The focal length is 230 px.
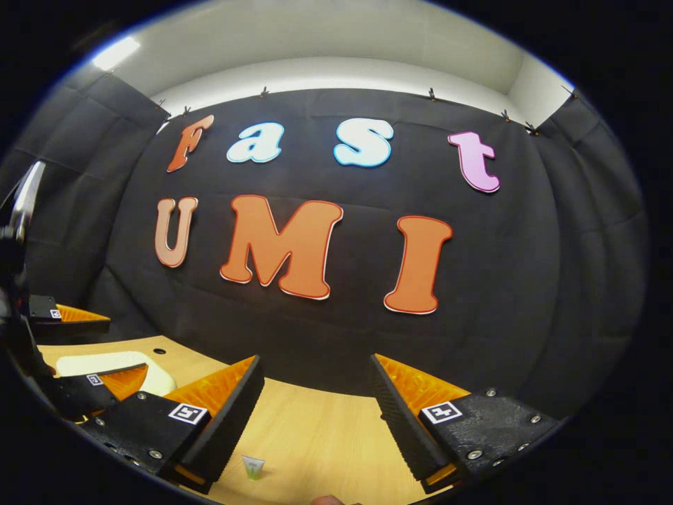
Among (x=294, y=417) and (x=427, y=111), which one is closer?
(x=294, y=417)

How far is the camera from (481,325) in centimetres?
53.8

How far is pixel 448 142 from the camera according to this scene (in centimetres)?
59.2

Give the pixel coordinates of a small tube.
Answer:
(252, 466)

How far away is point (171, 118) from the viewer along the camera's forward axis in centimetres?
80.6

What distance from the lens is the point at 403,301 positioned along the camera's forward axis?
575 mm

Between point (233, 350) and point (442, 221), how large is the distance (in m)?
0.803

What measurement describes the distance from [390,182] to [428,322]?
458 mm

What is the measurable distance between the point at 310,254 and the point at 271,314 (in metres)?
0.233

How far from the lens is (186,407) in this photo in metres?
0.056

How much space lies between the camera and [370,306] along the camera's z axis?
586 mm

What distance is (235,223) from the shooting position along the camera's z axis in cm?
65.2

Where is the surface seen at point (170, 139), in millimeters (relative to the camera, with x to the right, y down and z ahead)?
(-827, -680, 766)

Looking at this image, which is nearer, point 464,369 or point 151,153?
point 464,369

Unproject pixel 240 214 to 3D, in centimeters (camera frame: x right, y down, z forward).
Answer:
(-29.7, -13.9, 65.2)

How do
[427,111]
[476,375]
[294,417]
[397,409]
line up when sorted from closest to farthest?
[397,409], [294,417], [476,375], [427,111]

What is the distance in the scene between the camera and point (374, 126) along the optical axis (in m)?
0.635

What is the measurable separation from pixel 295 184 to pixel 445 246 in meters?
0.480
